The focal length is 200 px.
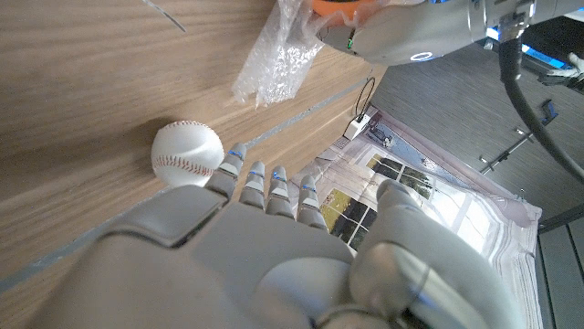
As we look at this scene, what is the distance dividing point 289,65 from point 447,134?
1937 mm

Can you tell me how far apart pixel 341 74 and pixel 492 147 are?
1780 millimetres

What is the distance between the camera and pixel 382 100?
1.924m

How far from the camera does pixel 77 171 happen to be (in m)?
0.184

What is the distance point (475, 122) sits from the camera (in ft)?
5.123

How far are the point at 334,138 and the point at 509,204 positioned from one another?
72.6cm

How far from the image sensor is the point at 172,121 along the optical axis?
0.748 feet

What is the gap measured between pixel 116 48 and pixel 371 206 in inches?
24.97

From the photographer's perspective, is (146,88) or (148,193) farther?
(148,193)

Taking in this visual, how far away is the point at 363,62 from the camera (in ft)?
1.951

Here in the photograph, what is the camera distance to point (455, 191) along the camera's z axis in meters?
0.783

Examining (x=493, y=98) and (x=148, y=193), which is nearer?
(x=148, y=193)

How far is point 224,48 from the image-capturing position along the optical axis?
0.227m

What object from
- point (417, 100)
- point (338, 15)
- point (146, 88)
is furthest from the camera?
point (417, 100)

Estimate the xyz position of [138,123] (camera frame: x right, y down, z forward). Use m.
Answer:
(-0.156, -0.044, 0.201)

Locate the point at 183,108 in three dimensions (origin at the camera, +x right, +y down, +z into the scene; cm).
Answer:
(-12.7, -6.6, 23.0)

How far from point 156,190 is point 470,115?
80.24 inches

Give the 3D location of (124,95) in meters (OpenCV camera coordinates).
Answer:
(-0.150, -0.062, 0.178)

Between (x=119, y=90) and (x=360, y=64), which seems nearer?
(x=119, y=90)

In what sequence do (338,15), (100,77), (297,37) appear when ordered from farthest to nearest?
(297,37) → (338,15) → (100,77)

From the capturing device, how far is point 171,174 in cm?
20.8

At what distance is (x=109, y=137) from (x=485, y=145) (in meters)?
2.205

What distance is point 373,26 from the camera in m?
0.234
